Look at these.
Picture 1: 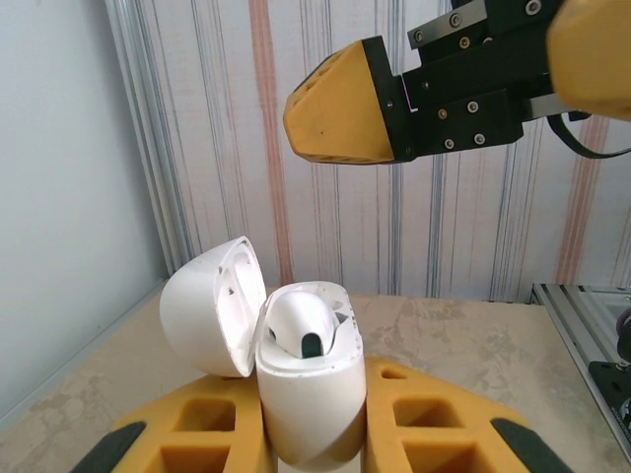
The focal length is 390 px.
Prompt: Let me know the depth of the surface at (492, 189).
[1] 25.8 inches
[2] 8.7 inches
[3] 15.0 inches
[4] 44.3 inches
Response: 1

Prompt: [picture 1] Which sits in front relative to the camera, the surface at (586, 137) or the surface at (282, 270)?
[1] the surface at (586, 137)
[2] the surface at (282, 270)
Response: 1

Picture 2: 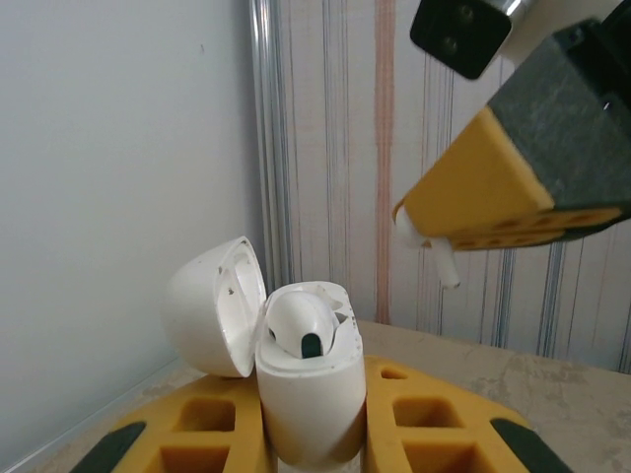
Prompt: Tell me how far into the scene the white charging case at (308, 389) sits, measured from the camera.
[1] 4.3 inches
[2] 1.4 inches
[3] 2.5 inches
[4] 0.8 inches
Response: 3

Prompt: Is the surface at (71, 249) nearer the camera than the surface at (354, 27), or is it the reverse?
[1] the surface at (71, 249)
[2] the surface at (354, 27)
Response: 1

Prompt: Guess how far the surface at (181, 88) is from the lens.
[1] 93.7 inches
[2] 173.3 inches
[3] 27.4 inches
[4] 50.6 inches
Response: 3

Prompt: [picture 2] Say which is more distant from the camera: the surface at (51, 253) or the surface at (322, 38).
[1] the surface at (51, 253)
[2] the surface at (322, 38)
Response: 2

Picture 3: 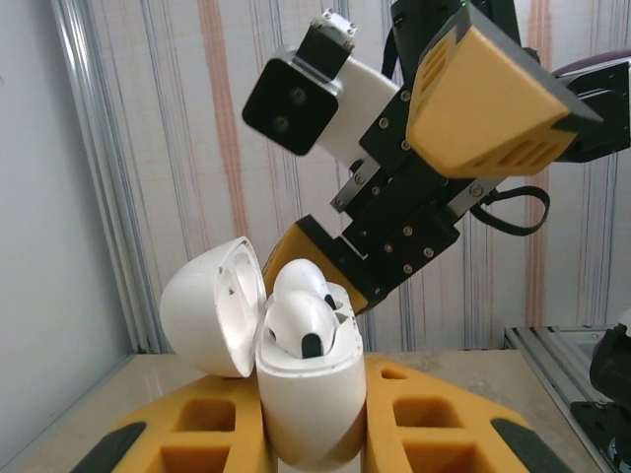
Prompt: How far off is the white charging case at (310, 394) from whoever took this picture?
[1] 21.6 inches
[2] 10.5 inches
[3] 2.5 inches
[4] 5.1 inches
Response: 3

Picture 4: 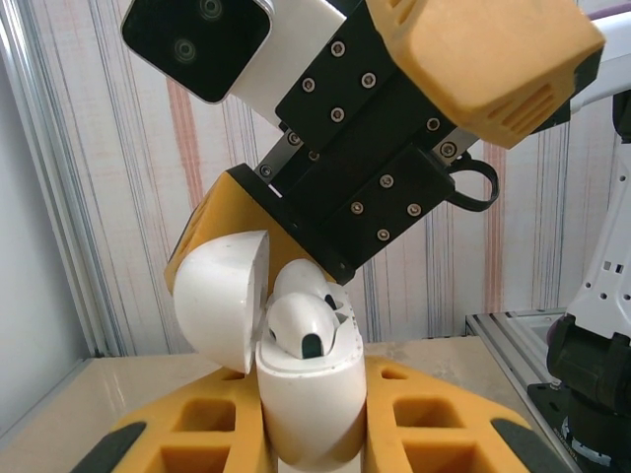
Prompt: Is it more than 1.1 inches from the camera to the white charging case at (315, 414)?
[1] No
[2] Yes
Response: 2

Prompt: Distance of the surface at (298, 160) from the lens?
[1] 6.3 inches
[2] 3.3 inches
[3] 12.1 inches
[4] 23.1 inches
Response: 1

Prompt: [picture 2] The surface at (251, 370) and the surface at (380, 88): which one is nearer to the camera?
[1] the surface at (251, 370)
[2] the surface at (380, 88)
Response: 1

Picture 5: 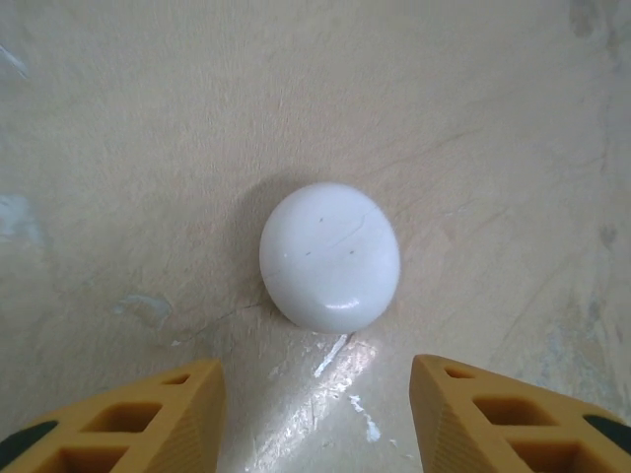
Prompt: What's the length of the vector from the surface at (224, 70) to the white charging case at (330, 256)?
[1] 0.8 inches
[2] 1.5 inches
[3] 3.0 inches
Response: 3

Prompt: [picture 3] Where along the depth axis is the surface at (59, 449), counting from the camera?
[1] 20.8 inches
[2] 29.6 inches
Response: 1

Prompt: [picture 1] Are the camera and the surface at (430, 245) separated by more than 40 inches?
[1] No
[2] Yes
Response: 1

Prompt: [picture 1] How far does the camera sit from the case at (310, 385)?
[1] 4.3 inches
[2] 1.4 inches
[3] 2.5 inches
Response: 3

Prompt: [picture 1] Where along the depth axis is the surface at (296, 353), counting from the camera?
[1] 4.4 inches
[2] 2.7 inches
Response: 2

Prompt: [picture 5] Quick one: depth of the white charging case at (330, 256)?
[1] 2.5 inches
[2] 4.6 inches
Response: 2

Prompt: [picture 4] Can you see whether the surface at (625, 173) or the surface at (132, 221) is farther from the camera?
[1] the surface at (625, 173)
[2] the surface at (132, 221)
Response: 2

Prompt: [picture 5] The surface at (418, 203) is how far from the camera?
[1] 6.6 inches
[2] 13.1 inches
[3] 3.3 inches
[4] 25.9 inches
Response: 1

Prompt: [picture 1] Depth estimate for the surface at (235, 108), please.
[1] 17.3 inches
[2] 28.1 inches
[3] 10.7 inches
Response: 2

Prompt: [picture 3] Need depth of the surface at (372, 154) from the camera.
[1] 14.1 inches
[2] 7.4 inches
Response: 2

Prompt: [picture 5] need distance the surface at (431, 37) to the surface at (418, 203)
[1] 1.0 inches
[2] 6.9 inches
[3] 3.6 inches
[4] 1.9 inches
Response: 3

